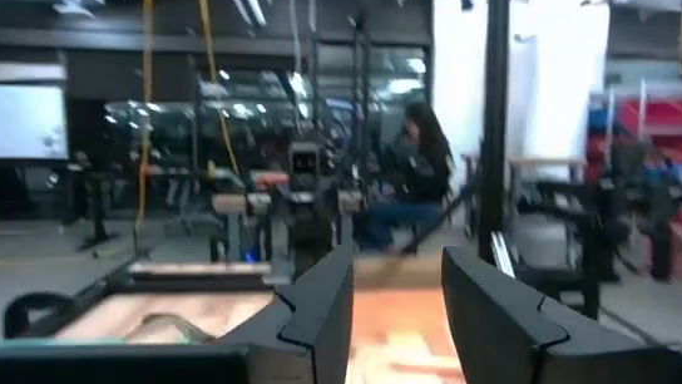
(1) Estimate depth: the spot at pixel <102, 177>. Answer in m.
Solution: 3.82 meters.
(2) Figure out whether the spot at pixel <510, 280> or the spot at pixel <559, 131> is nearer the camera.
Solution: The spot at pixel <510, 280>.
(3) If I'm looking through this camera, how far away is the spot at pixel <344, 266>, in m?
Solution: 0.09 meters.
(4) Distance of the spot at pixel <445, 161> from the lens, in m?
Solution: 2.52 meters.
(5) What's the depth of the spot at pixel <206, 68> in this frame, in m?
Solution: 4.28 meters.
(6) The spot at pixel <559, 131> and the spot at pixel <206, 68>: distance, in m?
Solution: 3.75 meters.
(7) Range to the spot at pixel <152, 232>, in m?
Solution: 4.19 meters.
